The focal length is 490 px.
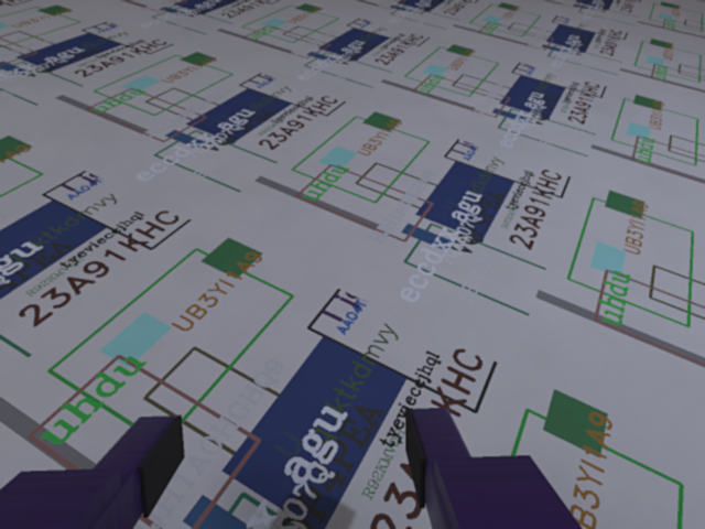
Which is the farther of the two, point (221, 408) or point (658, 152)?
point (658, 152)

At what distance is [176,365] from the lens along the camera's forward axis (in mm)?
205

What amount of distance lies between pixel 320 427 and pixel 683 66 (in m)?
0.541

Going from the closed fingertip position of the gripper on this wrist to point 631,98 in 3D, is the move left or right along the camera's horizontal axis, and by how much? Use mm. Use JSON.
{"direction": "right", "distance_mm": 267}

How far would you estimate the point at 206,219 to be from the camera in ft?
0.894

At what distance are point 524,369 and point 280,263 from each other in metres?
0.128

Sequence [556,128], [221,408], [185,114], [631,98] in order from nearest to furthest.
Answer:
[221,408] → [185,114] → [556,128] → [631,98]

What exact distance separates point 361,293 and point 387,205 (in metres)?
0.074

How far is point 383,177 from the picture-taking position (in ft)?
1.036

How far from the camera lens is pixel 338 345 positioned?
0.219 meters

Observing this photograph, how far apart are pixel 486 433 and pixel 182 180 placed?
221 millimetres

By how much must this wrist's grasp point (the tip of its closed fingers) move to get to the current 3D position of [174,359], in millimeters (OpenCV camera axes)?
(-57, -12, 55)

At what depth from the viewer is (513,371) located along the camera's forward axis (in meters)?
0.217

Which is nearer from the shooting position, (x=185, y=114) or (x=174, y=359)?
(x=174, y=359)

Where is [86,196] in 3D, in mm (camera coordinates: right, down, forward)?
(-151, -39, 278)

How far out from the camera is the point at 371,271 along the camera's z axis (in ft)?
0.834

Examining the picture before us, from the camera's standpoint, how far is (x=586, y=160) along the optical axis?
1.157 feet

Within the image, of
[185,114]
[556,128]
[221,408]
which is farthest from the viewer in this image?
[556,128]

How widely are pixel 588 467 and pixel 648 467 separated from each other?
0.079 feet

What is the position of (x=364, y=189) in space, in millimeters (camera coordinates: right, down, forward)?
(7, -47, 305)

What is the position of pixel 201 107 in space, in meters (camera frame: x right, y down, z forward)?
(-0.112, -0.116, 0.361)

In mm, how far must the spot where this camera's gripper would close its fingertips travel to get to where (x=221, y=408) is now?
53

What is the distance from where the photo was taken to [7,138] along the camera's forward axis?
0.313 meters

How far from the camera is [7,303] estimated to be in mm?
221

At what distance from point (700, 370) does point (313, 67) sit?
35.6 cm
